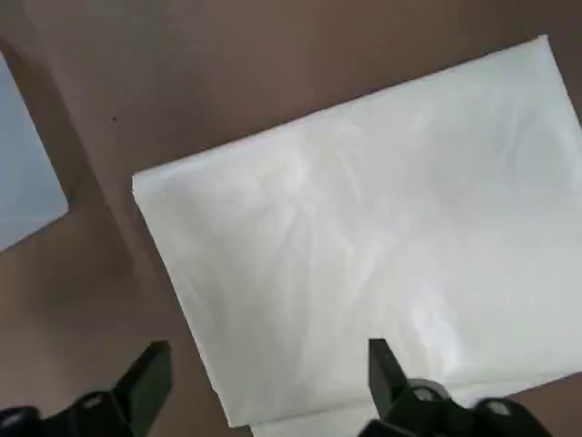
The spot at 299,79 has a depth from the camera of 31 centimetres.
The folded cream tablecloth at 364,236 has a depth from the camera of 30 centimetres.
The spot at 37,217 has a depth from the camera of 34 centimetres.
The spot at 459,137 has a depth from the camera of 28 centimetres.
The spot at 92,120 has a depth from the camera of 36 centimetres.
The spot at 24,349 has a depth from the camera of 39 centimetres.
